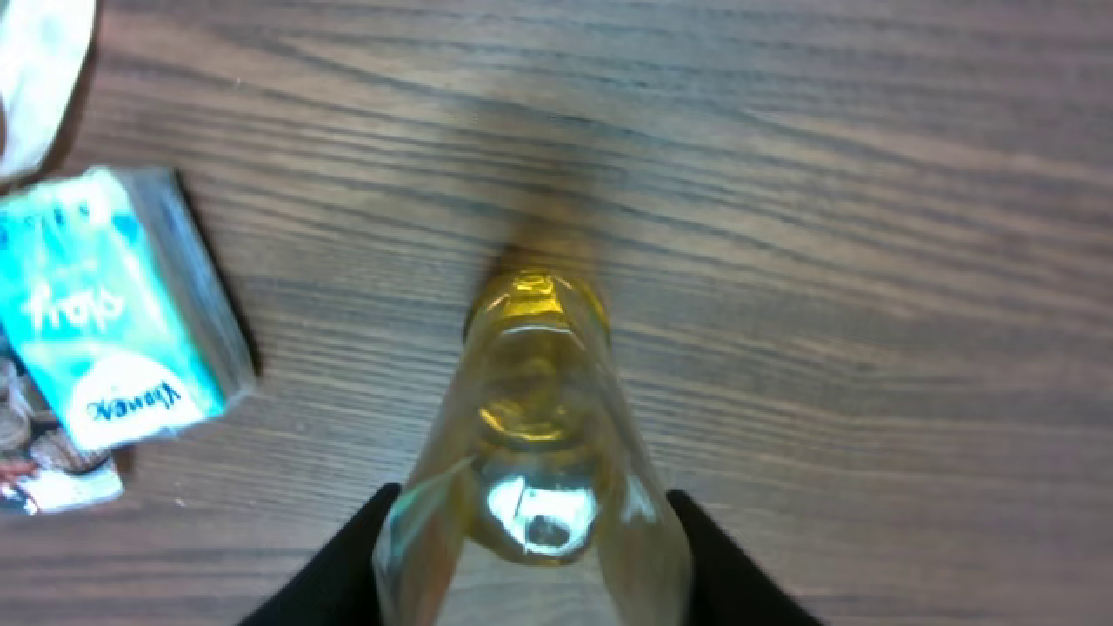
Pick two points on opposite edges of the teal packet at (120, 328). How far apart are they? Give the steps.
Actual span ≈ 7.6 cm
Opposite edges: (58, 181), (166, 434)
Apparent span = √((166 − 58)² + (434 − 181)²) = 275 px
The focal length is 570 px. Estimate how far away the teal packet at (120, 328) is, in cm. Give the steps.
Distance = focal length × actual span / apparent span = 570 × 7.6 / 275 = 15.8 cm
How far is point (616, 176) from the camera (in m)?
0.17
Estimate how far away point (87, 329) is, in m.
0.16
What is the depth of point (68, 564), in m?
0.21
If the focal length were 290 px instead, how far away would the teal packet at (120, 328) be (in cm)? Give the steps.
Distance = focal length × actual span / apparent span = 290 × 7.6 / 275 = 8.0 cm
